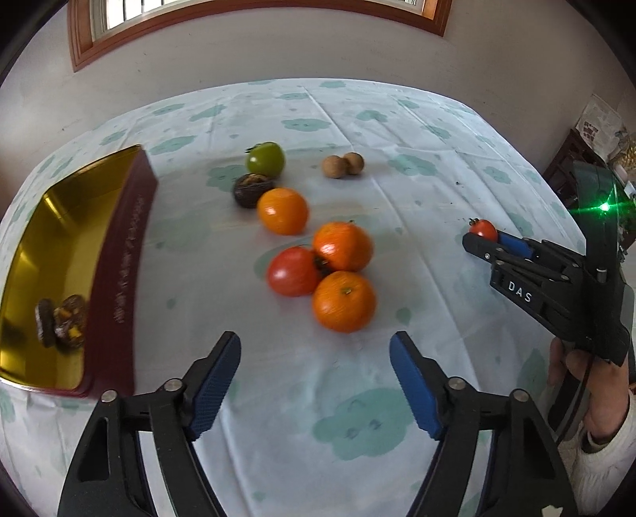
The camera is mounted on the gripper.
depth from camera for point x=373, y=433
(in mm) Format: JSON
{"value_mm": 117}

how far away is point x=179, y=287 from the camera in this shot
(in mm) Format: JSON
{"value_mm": 155}

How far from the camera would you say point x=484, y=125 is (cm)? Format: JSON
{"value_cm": 42.9}

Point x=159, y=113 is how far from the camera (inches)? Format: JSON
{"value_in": 12.5}

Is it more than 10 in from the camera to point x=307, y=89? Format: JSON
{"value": true}

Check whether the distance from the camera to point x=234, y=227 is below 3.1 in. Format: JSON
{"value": false}

